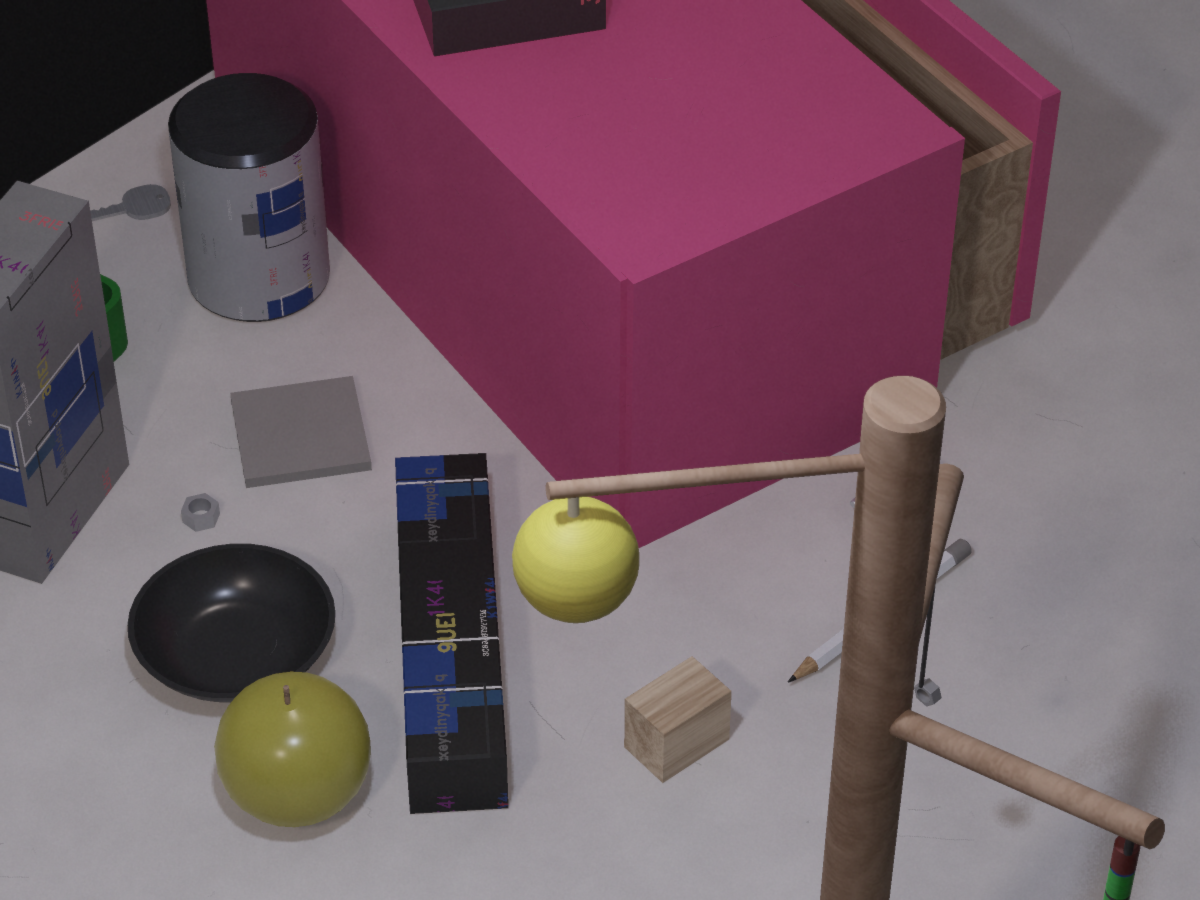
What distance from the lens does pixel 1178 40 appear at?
1724 mm

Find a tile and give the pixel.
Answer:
(300, 432)

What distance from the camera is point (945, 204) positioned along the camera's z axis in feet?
4.636

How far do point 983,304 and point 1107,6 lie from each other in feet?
1.030

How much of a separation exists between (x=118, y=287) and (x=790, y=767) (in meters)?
0.433

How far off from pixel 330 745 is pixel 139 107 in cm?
83.7

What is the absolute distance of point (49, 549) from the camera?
1421 millimetres

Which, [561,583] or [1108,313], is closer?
[561,583]

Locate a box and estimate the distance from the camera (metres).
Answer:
(450,636), 1.353 metres

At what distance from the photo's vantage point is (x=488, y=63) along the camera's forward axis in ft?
4.691

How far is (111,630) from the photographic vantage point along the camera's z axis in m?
1.405

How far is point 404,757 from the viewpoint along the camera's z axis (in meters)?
1.351

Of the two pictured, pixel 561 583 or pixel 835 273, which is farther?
pixel 835 273

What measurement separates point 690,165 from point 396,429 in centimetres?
22.2

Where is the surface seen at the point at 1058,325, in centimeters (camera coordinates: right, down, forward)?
(23.6, -6.4, 155.4)

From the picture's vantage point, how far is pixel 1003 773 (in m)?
0.986

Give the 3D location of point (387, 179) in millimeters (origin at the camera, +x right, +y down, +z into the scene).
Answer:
(-106, -135, 1506)

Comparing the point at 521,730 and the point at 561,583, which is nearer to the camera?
the point at 561,583

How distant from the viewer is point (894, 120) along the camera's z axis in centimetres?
140.0
